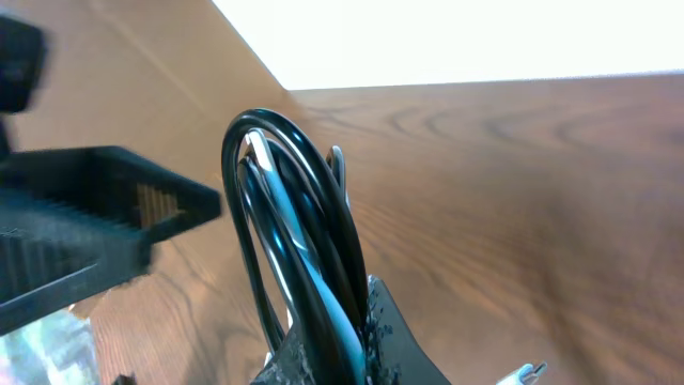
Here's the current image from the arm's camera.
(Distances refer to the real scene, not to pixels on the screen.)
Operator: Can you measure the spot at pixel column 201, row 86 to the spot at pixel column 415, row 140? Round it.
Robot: 25in
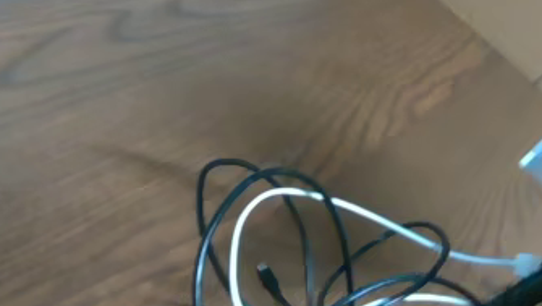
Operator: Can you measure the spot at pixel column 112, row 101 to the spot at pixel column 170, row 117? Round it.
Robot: 2in
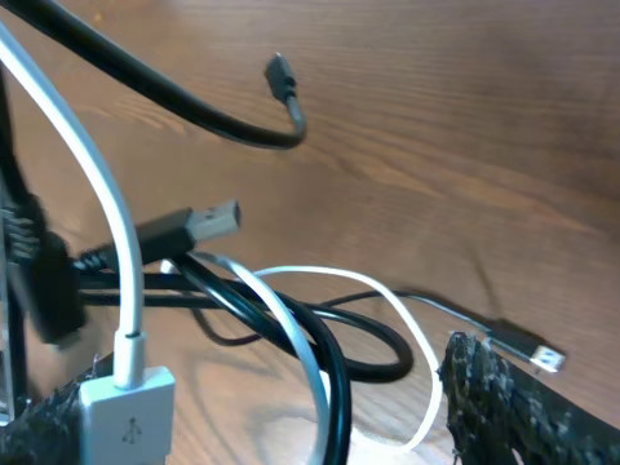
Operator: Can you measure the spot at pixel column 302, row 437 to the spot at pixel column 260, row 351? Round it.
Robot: 3in
